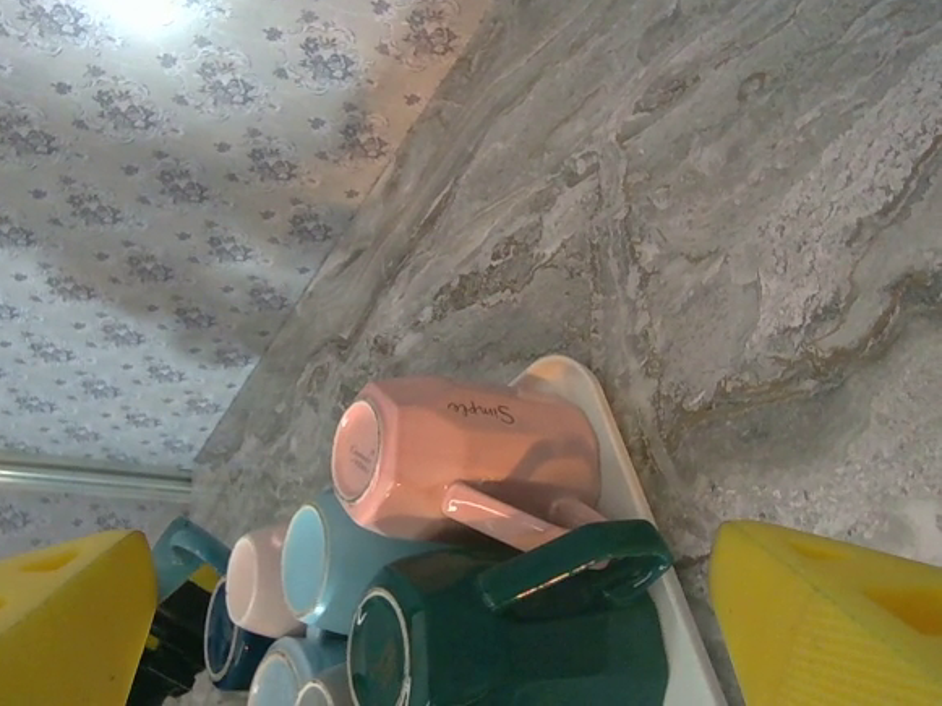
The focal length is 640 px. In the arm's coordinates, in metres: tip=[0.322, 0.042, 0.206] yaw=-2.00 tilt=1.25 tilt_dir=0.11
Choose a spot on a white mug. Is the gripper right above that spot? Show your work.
White mug: at (255, 604)
Spot straight below the gripper: right of the image
Error right in the image ≈ -0.317 m
Error up in the image ≈ 0.021 m
Image right, in the arm's axes = (cos(yaw), sin(yaw)) = (cos(-2.00), sin(-2.00)) = (-0.416, -0.909)
Image up, in the arm's axes = (-sin(yaw), cos(yaw)) = (0.909, -0.416)
Move = error right × image right + error up × image up = -0.317 × (-0.416, -0.909) + 0.021 × (0.909, -0.416) = (0.151, 0.279) m
New position = tip + move = (0.322, 0.042) + (0.151, 0.279) = (0.473, 0.321) m
Length of the move = √(0.151² + 0.279²) = 0.317 m
Lined up (within 0.02 m)? 0.317 ≥ 0.02, so no
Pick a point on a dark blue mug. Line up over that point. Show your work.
Dark blue mug: at (234, 650)
Spot straight below the gripper: right of the image
Error right in the image ≈ -0.392 m
Error up in the image ≈ 0.000 m
Image right, in the arm's axes = (cos(yaw), sin(yaw)) = (cos(-2.00), sin(-2.00)) = (-0.416, -0.909)
Image up, in the arm's axes = (-sin(yaw), cos(yaw)) = (0.909, -0.416)
Move = error right × image right + error up × image up = -0.392 × (-0.416, -0.909) + 0.000 × (0.909, -0.416) = (0.163, 0.356) m
New position = tip + move = (0.322, 0.042) + (0.163, 0.356) = (0.485, 0.398) m
Length of the move = √(0.163² + 0.356²) = 0.392 m
Lined up to begin with (within 0.02 m)? 0.392 ≥ 0.02, so no
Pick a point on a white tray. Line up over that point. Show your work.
White tray: at (555, 374)
Spot straight below the gripper: right of the image
Error right in the image ≈ -0.142 m
Error up in the image ≈ 0.125 m
Image right, in the arm's axes = (cos(yaw), sin(yaw)) = (cos(-2.00), sin(-2.00)) = (-0.416, -0.909)
Image up, in the arm's axes = (-sin(yaw), cos(yaw)) = (0.909, -0.416)
Move = error right × image right + error up × image up = -0.142 × (-0.416, -0.909) + 0.125 × (0.909, -0.416) = (0.173, 0.077) m
New position = tip + move = (0.322, 0.042) + (0.173, 0.077) = (0.495, 0.119) m
Length of the move = √(0.173² + 0.077²) = 0.189 m
Lined up to begin with (within 0.02 m)? 0.189 ≥ 0.02, so no
